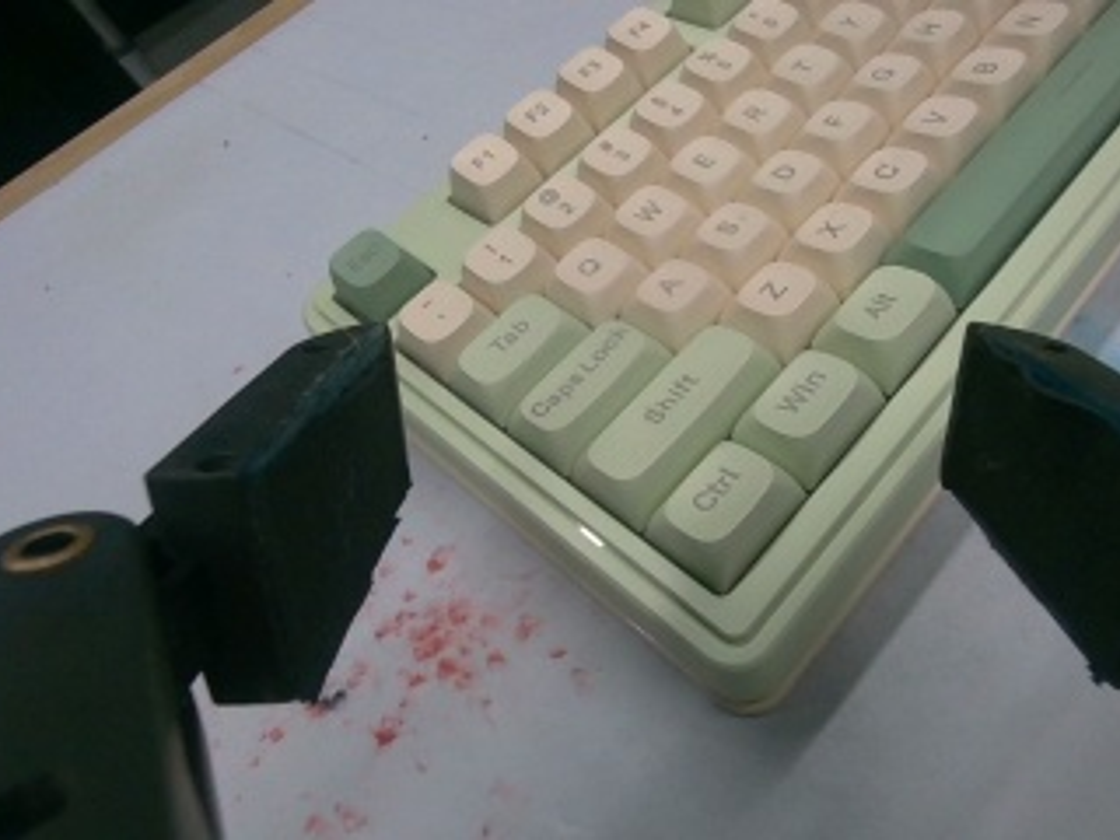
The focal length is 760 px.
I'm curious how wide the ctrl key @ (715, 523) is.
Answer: 22 mm.
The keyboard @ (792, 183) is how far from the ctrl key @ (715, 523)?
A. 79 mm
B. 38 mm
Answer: A.
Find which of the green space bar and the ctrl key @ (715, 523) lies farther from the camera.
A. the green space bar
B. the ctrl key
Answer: A.
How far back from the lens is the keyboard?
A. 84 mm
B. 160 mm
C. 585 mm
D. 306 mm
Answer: B.
